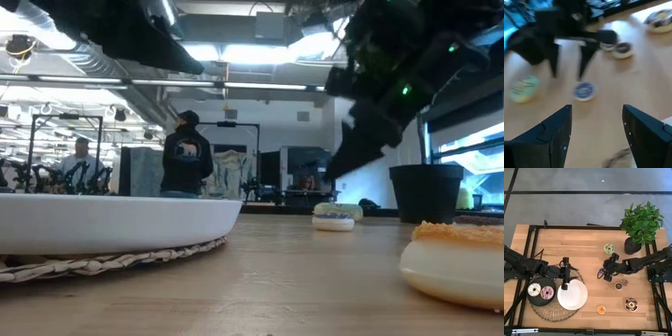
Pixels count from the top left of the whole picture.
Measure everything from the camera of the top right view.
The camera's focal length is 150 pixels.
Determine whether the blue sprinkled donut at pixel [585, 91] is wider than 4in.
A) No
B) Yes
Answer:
A
